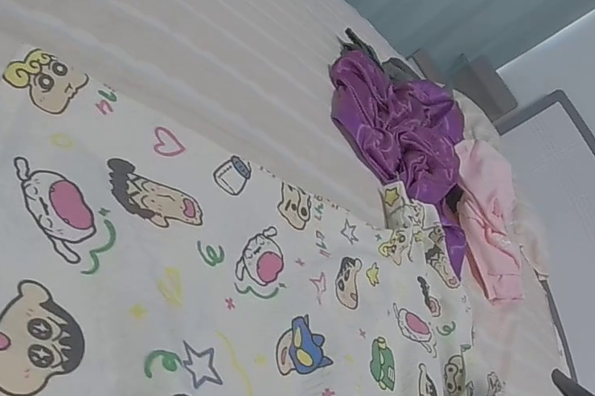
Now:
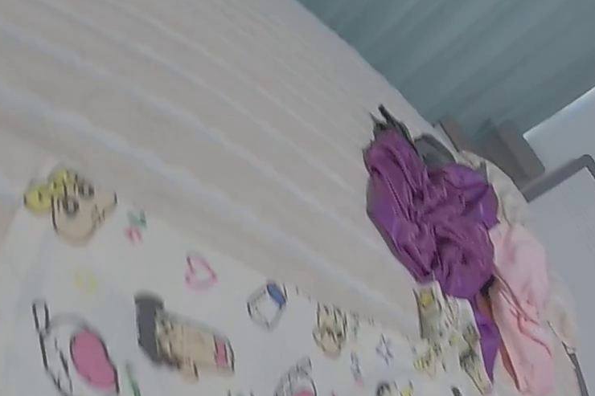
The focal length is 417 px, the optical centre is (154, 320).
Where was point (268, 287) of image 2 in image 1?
[233, 161]
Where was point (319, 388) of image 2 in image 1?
[286, 253]
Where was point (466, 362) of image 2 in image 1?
[432, 257]
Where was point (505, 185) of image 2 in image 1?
[476, 116]
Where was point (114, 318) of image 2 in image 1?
[89, 172]
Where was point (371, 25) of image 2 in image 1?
out of view
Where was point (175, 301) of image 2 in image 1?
[146, 167]
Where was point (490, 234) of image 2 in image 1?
[456, 148]
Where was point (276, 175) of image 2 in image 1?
[238, 76]
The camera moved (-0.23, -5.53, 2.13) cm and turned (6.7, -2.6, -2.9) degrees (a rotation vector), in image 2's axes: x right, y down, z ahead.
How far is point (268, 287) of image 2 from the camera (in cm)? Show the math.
Same point in image 1: (233, 161)
Lens distortion: too large to triangulate
Depth ~ 27.2 cm
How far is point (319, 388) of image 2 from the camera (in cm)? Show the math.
Same point in image 1: (286, 253)
Lens distortion: too large to triangulate
Depth ~ 26.7 cm
